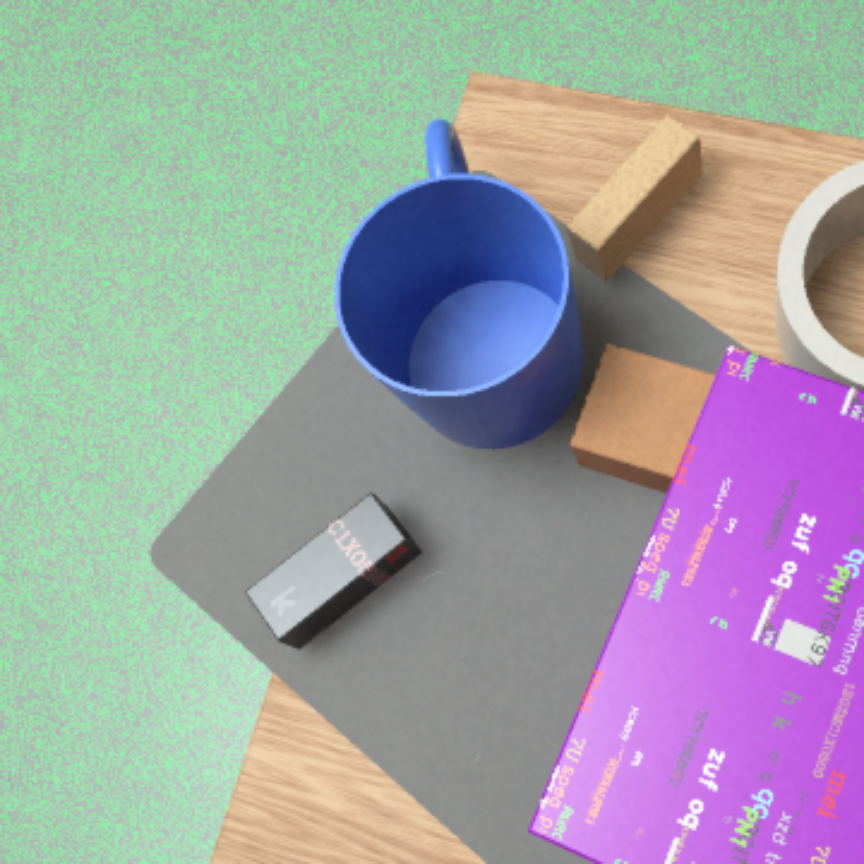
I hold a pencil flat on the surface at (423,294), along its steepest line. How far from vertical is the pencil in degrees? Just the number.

4

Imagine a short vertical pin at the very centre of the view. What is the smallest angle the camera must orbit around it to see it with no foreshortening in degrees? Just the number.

69

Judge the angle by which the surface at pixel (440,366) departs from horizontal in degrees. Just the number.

0

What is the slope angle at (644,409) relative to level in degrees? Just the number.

0

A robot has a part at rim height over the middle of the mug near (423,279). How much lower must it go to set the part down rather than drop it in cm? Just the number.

8.3

